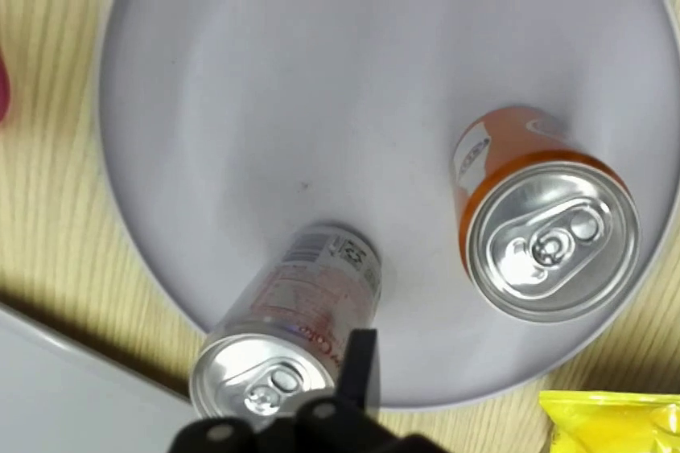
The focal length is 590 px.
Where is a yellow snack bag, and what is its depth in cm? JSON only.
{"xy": [627, 433], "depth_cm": 28.6}
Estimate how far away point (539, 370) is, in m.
0.310
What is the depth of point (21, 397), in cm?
33.7
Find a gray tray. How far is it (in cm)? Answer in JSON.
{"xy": [40, 427], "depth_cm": 34.6}
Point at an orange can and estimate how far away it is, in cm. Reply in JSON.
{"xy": [548, 224], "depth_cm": 18.2}
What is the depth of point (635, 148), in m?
0.266
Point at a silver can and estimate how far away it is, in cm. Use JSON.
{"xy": [269, 360], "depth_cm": 20.2}
